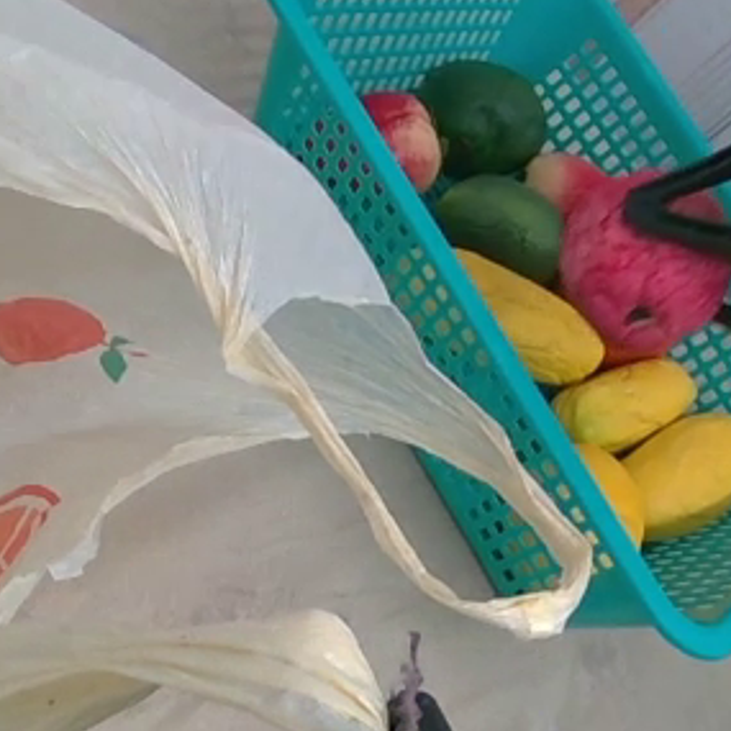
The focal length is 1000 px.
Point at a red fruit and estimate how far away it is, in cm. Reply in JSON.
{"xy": [401, 114], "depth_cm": 51.4}
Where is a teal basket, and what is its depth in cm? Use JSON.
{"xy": [370, 11], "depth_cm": 49.6}
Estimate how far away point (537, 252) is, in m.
0.529
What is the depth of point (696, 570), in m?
0.470
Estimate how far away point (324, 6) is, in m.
0.467
